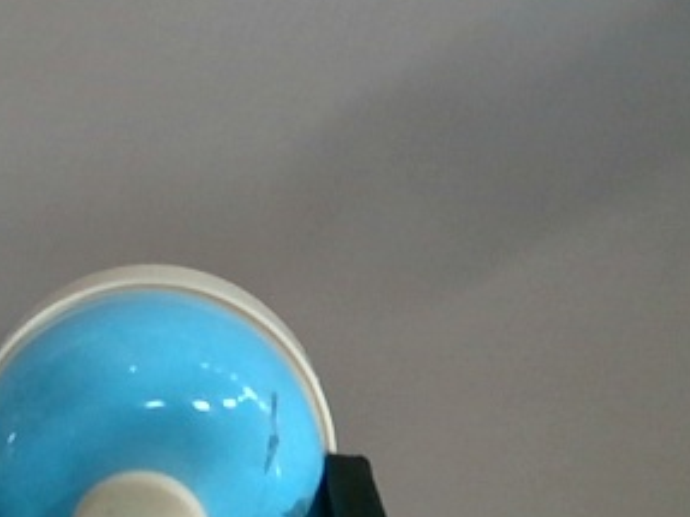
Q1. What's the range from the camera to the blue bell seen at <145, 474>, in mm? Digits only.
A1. 126

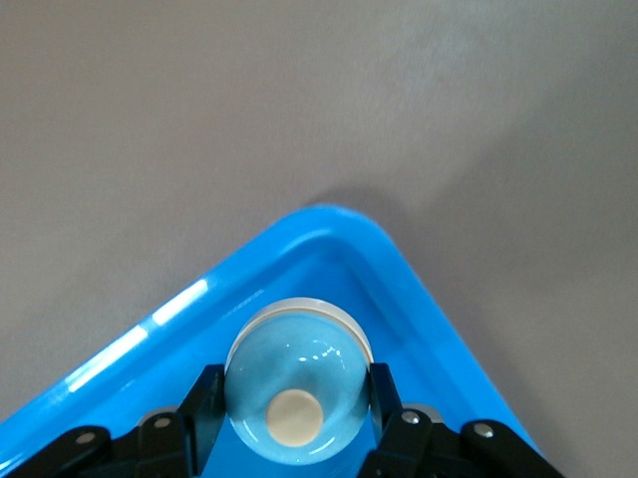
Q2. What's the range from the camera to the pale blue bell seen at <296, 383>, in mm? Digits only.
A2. 135

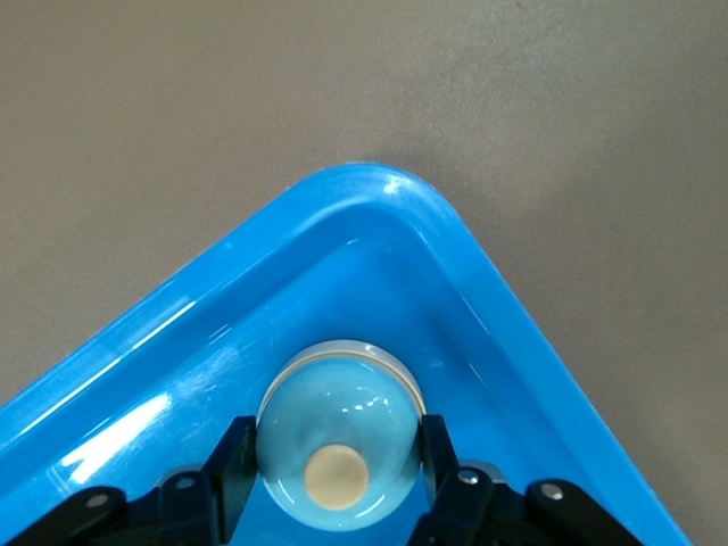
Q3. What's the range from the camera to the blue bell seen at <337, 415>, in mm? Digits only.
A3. 137

